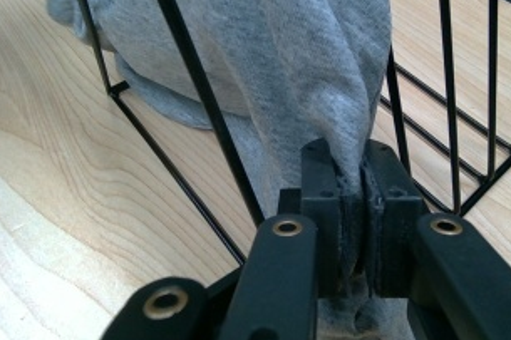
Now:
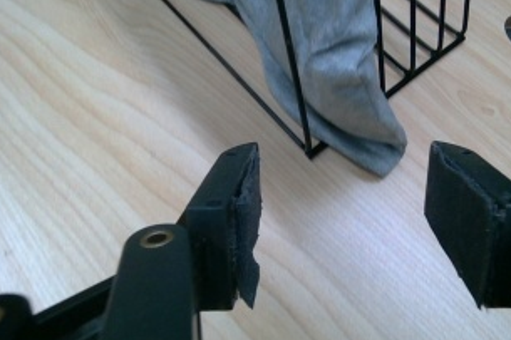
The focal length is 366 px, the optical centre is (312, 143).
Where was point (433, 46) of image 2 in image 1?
[482, 169]
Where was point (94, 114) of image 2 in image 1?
[30, 309]
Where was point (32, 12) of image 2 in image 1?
out of view
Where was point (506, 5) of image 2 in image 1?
out of view
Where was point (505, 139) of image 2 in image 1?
out of view
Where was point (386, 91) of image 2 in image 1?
hidden
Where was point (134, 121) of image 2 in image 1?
[82, 316]
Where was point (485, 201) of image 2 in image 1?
on the gripper
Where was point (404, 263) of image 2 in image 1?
out of view
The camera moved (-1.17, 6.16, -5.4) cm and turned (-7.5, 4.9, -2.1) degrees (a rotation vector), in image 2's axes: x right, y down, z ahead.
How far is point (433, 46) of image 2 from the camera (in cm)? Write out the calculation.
In image 1: (482, 169)
Lens distortion: small
Without the rotation = (482, 169) rotated by (7.5, -4.9, 2.1) degrees = (445, 126)
Disparity in y = 126 - 46 = 80 px
Pixels from centre = 126 - 143 = -17 px
Depth = (focal length * move down - pixels from centre * move ahead) / disparity = (366 * 6.16 - (-17) * (-5.4)) / 80 = (2254.56 - 91.8) / 80 = 2162.76 / 80 = 27.0 cm
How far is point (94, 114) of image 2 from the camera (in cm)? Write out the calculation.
In image 1: (30, 309)
Lens distortion: small
Without the rotation = (30, 309) rotated by (7.5, -4.9, 2.1) degrees = (-13, 253)
Disparity in y = 253 - 114 = 139 px
Pixels from centre = 253 - 143 = 110 px
Depth = (focal length * move down - pixels from centre * move ahead) / disparity = (366 * 6.16 - 110 * (-5.4)) / 139 = (2254.56 - (-594)) / 139 = 2848.56 / 139 = 20.5 cm
